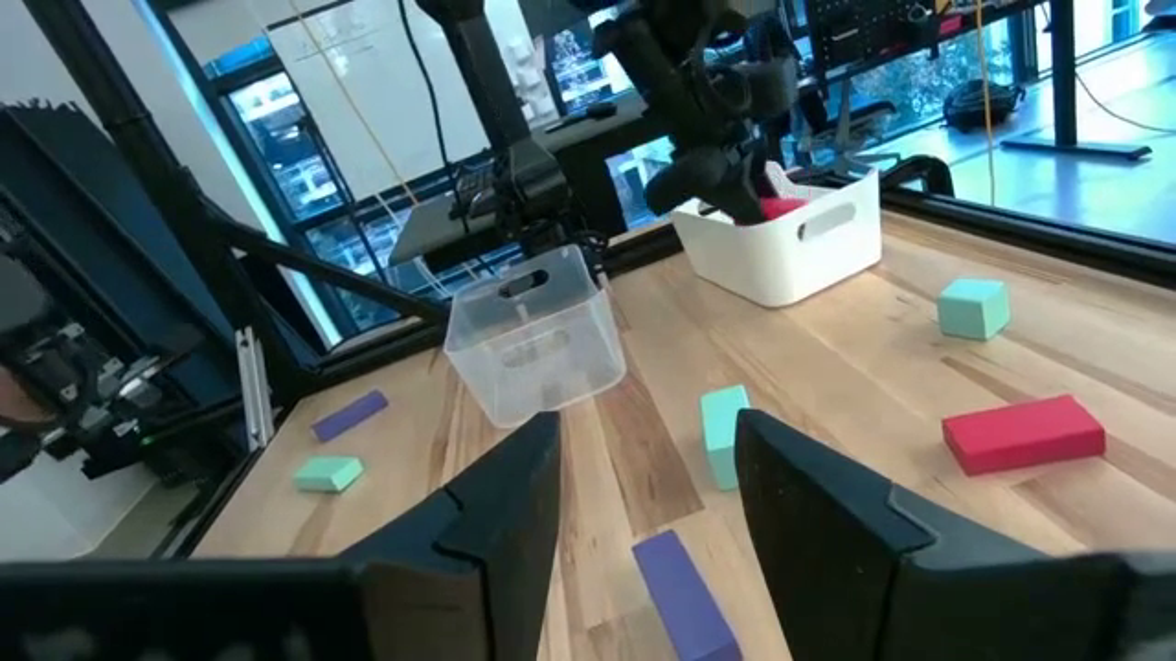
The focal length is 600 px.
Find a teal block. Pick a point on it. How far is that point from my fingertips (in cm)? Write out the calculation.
Where the fingertips would meet: at (656, 434), depth ≈ 10.9 cm
Teal block: at (721, 403), depth ≈ 37.0 cm
Forward = object depth − fingertip depth = 37.0 − 10.9 = 26.1 cm
Right of the fingertips ≈ 6.5 cm
Down from the fingertips ≈ 2.5 cm
Distance = √(forward² + right² + down²) = √(26.1² + 6.5² + 2.5²) = 27.0 cm
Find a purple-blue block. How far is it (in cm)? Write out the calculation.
Position in the image: (688, 608)
Opposite edges: (659, 615), (708, 593)
Apparent size = √((708 − 659)² + (615 − 593)²) = 54 px
Physical size ≈ 2.4 cm
Depth = focal length × physical size ÷ apparent size = 600 × 2.4 ÷ 54 = 26.7 cm
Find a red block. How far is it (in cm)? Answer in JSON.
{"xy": [1035, 432], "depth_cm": 28.7}
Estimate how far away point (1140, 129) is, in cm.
266.5
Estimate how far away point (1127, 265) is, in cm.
40.1
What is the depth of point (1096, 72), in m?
3.341
